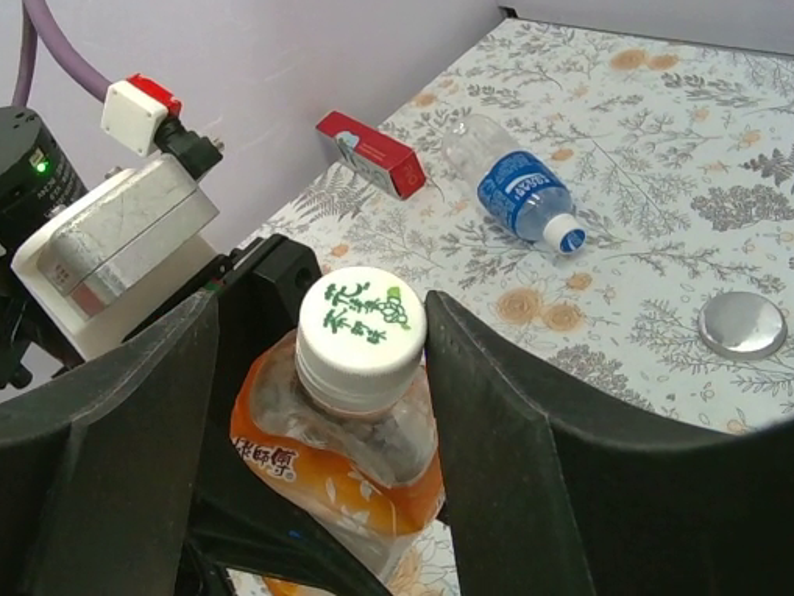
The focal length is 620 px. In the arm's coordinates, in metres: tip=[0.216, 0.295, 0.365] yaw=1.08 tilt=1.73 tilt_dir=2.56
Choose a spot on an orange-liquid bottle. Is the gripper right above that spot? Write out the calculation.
Orange-liquid bottle: at (333, 423)
Where the gripper would land: (319, 307)
Gap right in the image ≈ -0.014 m, after correcting for the viewing angle (in raw pixels, the point is right of the landing spot)
Gap up in the image ≈ -0.010 m
Image right, in the arm's axes = (cos(yaw), sin(yaw)) = (cos(1.08), sin(1.08)) = (0.471, 0.882)
Image up, in the arm's axes = (-sin(yaw), cos(yaw)) = (-0.882, 0.471)
Move = gap right × image right + gap up × image up = -0.014 × (0.471, 0.882) + (-0.010) × (-0.882, 0.471) = (0.002, -0.017) m
New position = tip + move = (0.216, 0.295) + (0.002, -0.017) = (0.218, 0.278) m
Length of the move = √(0.002² + (-0.017)²) = 0.017 m
Lined up (within 0.02 m)? 0.017 < 0.02, so yes
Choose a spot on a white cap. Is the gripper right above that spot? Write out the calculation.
White cap: at (361, 334)
Where the gripper would land: (319, 307)
Gap right in the image ≈ 0.011 m
Gap up in the image ≈ -0.014 m
Image right, in the arm's axes = (cos(yaw), sin(yaw)) = (cos(1.08), sin(1.08)) = (0.471, 0.882)
Image up, in the arm's axes = (-sin(yaw), cos(yaw)) = (-0.882, 0.471)
Move = gap right × image right + gap up × image up = 0.011 × (0.471, 0.882) + (-0.014) × (-0.882, 0.471) = (0.018, 0.003) m
New position = tip + move = (0.216, 0.295) + (0.018, 0.003) = (0.234, 0.298) m
Length of the move = √(0.018² + 0.003²) = 0.018 m
Lined up (within 0.02 m)? 0.018 < 0.02, so yes
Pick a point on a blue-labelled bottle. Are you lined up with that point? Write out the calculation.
Blue-labelled bottle: at (523, 197)
Where the gripper would land: (319, 307)
Gap right in the image ≈ 0.056 m
Gap up in the image ≈ 0.343 m
Image right, in the arm's axes = (cos(yaw), sin(yaw)) = (cos(1.08), sin(1.08)) = (0.471, 0.882)
Image up, in the arm's axes = (-sin(yaw), cos(yaw)) = (-0.882, 0.471)
Move = gap right × image right + gap up × image up = 0.056 × (0.471, 0.882) + 0.343 × (-0.882, 0.471) = (-0.276, 0.211) m
New position = tip + move = (0.216, 0.295) + (-0.276, 0.211) = (-0.060, 0.506) m
Length of the move = √((-0.276)² + 0.211²) = 0.347 m
Lined up (within 0.02 m)? 0.347 ≥ 0.02, so no
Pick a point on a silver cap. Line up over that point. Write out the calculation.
Silver cap: at (741, 326)
Where the gripper would land: (319, 307)
Gap right in the image ≈ 0.160 m
Gap up in the image ≈ 0.186 m, after correcting for the viewing angle (in raw pixels, the point is below the landing spot)
Image right, in the arm's axes = (cos(yaw), sin(yaw)) = (cos(1.08), sin(1.08)) = (0.471, 0.882)
Image up, in the arm's axes = (-sin(yaw), cos(yaw)) = (-0.882, 0.471)
Move = gap right × image right + gap up × image up = 0.160 × (0.471, 0.882) + 0.186 × (-0.882, 0.471) = (-0.089, 0.229) m
New position = tip + move = (0.216, 0.295) + (-0.089, 0.229) = (0.127, 0.524) m
Length of the move = √((-0.089)² + 0.229²) = 0.246 m
Lined up already (within 0.02 m)? 0.246 ≥ 0.02, so no
